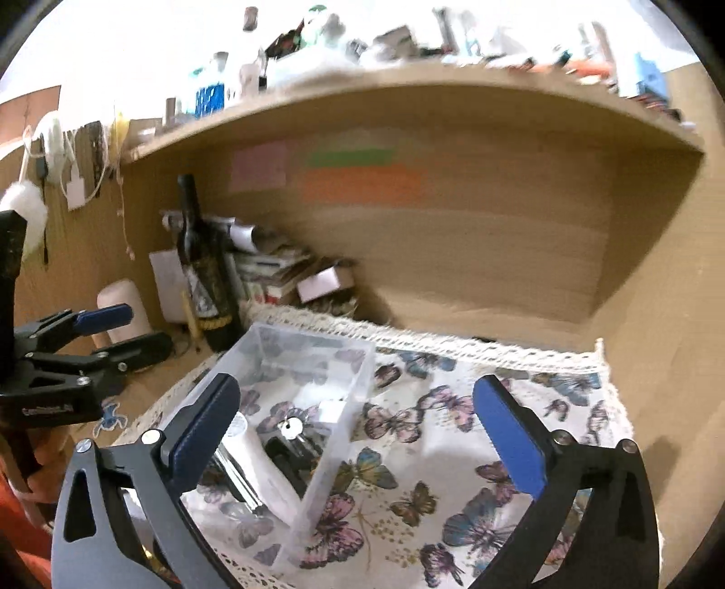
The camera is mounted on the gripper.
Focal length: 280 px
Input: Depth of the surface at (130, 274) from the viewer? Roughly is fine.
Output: 385 mm
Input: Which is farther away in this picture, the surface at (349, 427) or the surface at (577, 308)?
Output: the surface at (577, 308)
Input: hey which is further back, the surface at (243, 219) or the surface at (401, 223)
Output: the surface at (243, 219)
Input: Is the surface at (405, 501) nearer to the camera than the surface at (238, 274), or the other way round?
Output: the surface at (405, 501)
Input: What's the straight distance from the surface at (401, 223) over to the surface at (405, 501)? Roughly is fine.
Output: 379 mm
